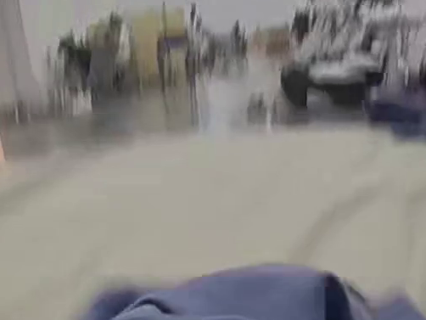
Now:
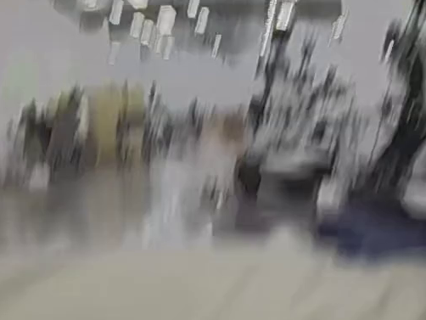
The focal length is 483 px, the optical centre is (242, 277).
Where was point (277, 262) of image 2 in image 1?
[326, 140]
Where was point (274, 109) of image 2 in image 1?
[319, 14]
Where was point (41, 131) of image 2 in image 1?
[80, 58]
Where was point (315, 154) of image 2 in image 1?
[364, 58]
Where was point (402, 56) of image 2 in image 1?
out of view
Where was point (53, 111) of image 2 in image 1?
[92, 38]
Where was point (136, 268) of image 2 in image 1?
[172, 156]
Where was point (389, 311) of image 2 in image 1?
out of view
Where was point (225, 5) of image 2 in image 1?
out of view
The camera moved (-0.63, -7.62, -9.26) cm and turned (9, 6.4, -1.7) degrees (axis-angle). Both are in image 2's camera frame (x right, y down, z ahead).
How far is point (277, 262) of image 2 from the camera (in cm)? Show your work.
In image 1: (326, 140)
Lens distortion: too large to triangulate
Estimated depth: about 103.0 cm
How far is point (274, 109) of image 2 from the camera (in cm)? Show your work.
In image 1: (319, 14)
Lens distortion: too large to triangulate
Estimated depth: about 420.7 cm
